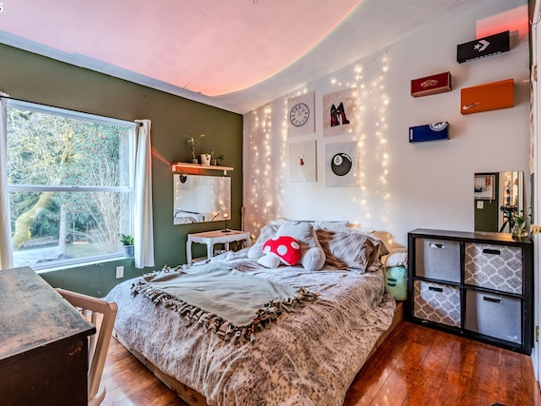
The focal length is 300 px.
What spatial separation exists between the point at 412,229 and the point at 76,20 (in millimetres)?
3408

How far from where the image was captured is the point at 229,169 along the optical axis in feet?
13.3

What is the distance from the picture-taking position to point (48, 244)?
8.97 ft

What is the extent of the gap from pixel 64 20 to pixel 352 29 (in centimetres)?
235

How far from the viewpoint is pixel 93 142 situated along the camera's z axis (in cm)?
300

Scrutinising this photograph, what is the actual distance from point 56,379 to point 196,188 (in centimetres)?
313

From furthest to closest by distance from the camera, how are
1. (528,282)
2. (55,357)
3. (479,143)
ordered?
(479,143), (528,282), (55,357)

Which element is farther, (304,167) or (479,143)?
(304,167)

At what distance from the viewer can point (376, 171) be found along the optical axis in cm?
329

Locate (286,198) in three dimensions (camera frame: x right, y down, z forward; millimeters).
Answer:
(213, -64, 4000)

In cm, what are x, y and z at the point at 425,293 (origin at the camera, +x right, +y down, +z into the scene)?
(137, 80, 268)

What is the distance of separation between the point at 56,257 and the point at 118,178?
0.96 metres

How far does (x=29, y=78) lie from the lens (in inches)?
99.4

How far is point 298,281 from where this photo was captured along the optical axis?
2.34 m

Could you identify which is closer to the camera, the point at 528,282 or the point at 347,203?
the point at 528,282

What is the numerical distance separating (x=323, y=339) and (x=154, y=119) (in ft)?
9.58

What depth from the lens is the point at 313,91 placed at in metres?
3.73

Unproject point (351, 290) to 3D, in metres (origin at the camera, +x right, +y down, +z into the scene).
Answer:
(0.60, 0.65, 2.24)

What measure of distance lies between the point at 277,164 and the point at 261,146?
0.38m

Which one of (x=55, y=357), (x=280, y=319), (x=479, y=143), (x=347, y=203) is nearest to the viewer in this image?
(x=55, y=357)

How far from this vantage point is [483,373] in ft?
6.50

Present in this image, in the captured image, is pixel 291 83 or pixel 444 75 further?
pixel 291 83

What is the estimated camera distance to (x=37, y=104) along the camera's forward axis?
2562 millimetres
